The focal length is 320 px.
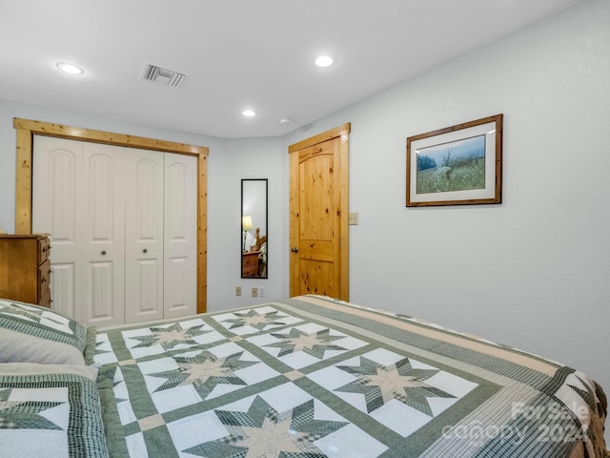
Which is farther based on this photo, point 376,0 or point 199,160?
point 199,160

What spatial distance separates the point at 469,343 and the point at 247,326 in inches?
38.9

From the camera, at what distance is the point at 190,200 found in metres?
3.91

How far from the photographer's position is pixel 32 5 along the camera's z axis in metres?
1.66

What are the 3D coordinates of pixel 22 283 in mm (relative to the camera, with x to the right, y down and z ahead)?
(-1981, 384, 2225)

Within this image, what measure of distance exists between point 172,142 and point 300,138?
150 cm

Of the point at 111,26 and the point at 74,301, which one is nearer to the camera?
the point at 111,26

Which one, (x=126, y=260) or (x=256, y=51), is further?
(x=126, y=260)

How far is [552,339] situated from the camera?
1.77 metres

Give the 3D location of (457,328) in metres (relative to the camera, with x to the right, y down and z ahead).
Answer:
(1.06, 0.69, 2.21)

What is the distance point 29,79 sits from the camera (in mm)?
2477

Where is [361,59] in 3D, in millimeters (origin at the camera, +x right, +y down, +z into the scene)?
(397, -1186, 2225)

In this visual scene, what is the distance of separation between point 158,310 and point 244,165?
205 centimetres

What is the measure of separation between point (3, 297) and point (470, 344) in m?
2.88

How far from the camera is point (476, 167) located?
210 centimetres

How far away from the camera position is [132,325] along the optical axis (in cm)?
156

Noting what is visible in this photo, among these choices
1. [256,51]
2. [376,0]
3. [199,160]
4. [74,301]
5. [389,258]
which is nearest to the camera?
[376,0]

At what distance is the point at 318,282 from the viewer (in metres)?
3.49

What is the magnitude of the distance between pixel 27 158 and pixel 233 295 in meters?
2.55

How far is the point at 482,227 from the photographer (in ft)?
6.82

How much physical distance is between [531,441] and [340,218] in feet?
8.28

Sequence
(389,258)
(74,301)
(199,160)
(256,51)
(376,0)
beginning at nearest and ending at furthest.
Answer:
1. (376,0)
2. (256,51)
3. (389,258)
4. (74,301)
5. (199,160)

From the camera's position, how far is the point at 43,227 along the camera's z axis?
3051 millimetres
